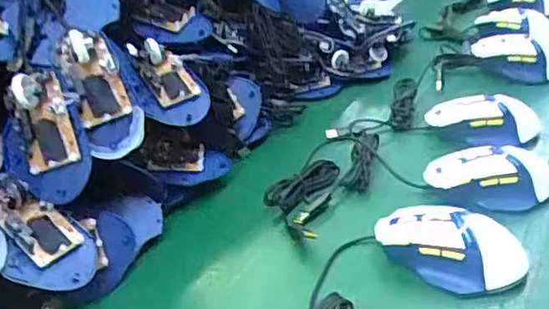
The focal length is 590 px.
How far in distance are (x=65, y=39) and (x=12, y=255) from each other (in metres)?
0.18

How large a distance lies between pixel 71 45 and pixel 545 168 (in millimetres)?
464

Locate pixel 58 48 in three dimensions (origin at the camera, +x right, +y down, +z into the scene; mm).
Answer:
(-180, -89, 491)

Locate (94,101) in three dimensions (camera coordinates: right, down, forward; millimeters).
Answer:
(-151, -44, 493)

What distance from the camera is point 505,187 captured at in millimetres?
554

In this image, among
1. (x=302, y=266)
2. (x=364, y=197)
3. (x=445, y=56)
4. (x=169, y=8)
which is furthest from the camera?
(x=445, y=56)

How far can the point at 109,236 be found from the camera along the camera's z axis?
1.694ft

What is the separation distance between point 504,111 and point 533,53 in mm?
183

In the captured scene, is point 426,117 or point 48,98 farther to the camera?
point 426,117

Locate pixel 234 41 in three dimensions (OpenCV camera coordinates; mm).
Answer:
(-49, -137, 721)

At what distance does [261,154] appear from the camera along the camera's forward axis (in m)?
0.69

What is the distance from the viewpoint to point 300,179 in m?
0.61

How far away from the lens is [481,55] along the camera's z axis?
32.58 inches

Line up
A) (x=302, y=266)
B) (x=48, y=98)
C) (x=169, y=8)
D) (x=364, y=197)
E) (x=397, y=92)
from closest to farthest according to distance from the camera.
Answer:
(x=48, y=98)
(x=302, y=266)
(x=364, y=197)
(x=169, y=8)
(x=397, y=92)

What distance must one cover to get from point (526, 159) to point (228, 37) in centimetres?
36.1

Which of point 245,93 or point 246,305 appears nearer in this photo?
point 246,305

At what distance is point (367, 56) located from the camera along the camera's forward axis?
844 mm

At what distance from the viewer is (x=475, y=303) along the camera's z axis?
0.46 m

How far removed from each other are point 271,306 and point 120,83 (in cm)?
22.9

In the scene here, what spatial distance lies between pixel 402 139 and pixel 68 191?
387 mm

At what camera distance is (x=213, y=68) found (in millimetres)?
662

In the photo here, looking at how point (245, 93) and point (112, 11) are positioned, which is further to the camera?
point (245, 93)

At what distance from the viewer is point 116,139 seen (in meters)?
0.50
